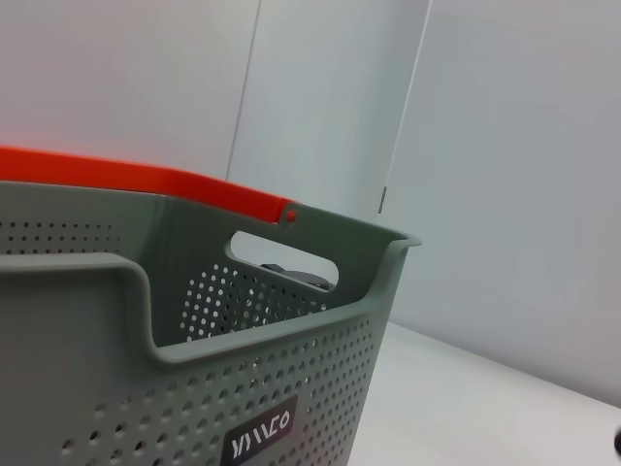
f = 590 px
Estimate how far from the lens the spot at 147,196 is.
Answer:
51 cm
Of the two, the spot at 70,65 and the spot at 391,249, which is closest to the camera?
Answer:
the spot at 391,249
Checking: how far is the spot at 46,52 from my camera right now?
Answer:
42 cm
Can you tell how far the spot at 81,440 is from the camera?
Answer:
20 cm
